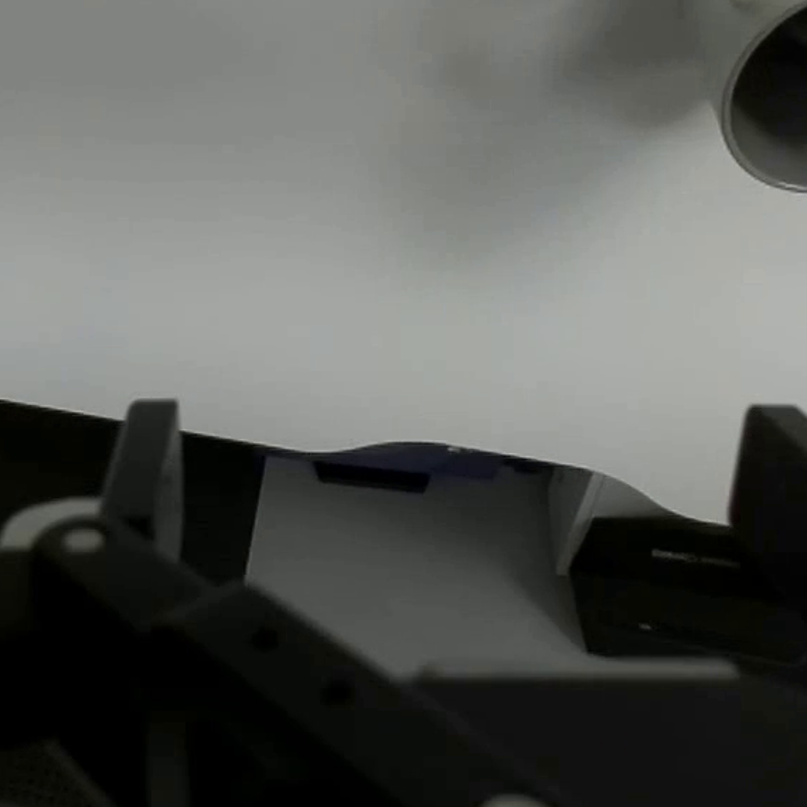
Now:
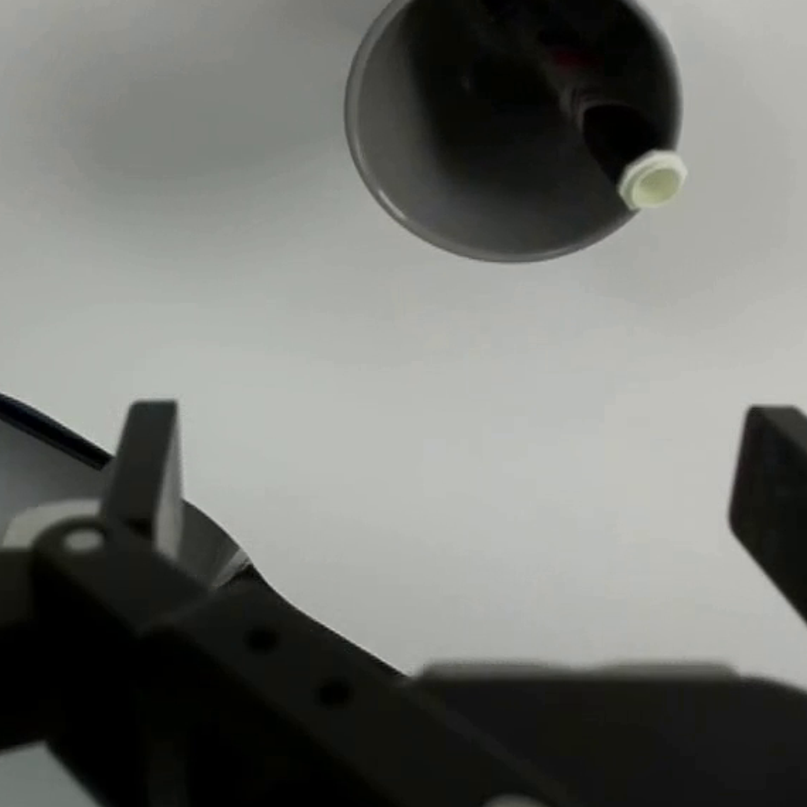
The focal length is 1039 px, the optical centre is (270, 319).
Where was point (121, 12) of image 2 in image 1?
[440, 124]
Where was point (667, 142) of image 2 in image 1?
out of view
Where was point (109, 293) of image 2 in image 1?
[475, 330]
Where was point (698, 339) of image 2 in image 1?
out of view
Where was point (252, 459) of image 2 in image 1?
[623, 414]
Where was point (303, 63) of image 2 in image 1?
[591, 105]
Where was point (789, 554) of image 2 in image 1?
on the gripper
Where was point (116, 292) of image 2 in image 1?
[481, 326]
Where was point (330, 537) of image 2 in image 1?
[705, 452]
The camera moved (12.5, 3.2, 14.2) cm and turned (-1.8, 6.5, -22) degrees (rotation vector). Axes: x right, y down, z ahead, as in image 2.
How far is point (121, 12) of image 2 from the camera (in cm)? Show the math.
In image 1: (440, 124)
Lens distortion: small
Corrected for the turn = (440, 124) rotated by (1.8, -6.5, 22) degrees = (390, 149)
Shift in x = 390 - 121 = 269 px
Pixels from centre = 390 - 270 = 120 px
Depth = (focal length * move right - pixels from centre * move ahead) / shift = (1039 * 12.5 - 120 * 14.2) / 269 = (12987.5 - 1704) / 269 = 11283.5 / 269 = 41.9 cm
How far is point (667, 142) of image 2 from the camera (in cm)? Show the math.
In image 1: out of view, so can't triangulate
Estimated depth ≈ 25.2 cm
